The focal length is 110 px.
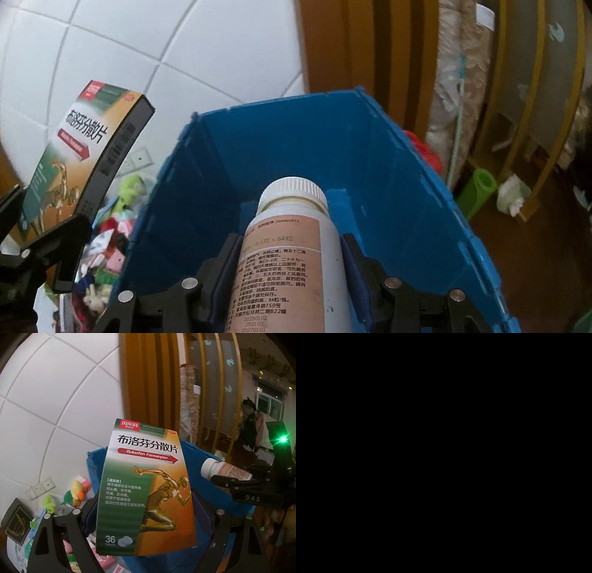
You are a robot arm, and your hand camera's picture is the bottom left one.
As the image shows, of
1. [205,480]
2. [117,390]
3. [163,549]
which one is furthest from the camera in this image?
[117,390]

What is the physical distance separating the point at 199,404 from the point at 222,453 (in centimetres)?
71.7

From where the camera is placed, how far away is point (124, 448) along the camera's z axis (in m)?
0.110

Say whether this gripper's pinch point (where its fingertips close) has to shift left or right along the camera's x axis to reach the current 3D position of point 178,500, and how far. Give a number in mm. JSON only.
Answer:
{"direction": "right", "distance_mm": 28}

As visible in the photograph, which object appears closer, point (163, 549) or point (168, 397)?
point (163, 549)

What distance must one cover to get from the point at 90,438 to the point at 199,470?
0.638 metres

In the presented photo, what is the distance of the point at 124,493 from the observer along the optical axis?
8.8 cm

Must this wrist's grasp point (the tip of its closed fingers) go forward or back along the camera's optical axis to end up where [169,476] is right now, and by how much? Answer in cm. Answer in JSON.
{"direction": "back", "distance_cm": 2.3}

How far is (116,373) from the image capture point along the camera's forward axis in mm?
562

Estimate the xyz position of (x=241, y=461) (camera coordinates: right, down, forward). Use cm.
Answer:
(236.0, 8.1, 213.4)

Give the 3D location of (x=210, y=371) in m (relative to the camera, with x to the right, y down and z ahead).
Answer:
(0.701, -0.975, 0.854)

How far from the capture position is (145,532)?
7.7 centimetres

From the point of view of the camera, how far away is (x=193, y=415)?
1056 mm

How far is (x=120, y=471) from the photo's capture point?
0.315 feet

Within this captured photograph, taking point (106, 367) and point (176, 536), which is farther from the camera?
point (106, 367)

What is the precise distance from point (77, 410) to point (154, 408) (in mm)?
484

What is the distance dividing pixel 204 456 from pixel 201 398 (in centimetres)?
101.0

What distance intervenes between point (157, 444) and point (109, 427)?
668 millimetres

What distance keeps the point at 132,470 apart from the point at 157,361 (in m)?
0.802

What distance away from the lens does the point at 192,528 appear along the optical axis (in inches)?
3.32

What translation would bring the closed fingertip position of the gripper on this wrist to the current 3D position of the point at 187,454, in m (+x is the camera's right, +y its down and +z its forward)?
(0.177, -0.048, 0.357)

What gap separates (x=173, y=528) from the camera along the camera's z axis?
0.272 ft

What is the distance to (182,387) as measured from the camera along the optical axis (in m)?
0.901

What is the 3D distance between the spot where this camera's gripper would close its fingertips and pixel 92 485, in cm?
26.2

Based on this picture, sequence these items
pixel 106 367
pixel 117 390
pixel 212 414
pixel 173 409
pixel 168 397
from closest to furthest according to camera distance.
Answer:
pixel 106 367 → pixel 117 390 → pixel 168 397 → pixel 173 409 → pixel 212 414

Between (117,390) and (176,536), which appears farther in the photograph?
(117,390)

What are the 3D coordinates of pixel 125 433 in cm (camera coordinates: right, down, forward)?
(-2.5, -2.6, 12.2)
